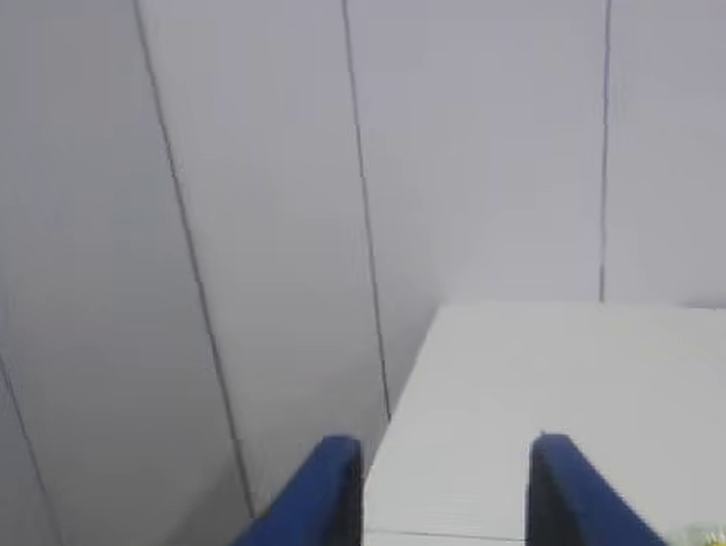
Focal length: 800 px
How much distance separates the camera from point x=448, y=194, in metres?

1.34 m.

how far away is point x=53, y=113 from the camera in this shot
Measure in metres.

1.22 m.

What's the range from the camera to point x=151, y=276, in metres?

1.44 m.

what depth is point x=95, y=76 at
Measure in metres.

1.28 m.

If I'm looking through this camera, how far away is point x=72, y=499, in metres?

1.33 m.

